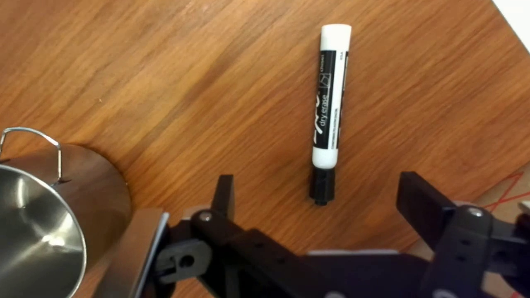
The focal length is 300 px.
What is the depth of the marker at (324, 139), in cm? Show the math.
True size: about 12.4 cm
Edge pixels: (318, 205), (337, 24)
Size in the image = sqrt((337 - 318)^2 + (205 - 24)^2) = 182 px
Distance from the camera = focal length * true size / size in the image = 300 * 12.4 / 182 = 20.4 cm
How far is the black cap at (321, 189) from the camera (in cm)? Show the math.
True size: about 2.8 cm
Edge pixels: (321, 205), (323, 168)
Size in the image = sqrt((323 - 321)^2 + (205 - 168)^2) = 37 px
Distance from the camera = focal length * true size / size in the image = 300 * 2.8 / 37 = 22.7 cm
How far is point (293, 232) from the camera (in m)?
0.238
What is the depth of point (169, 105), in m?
0.220
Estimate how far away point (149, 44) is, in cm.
21.1
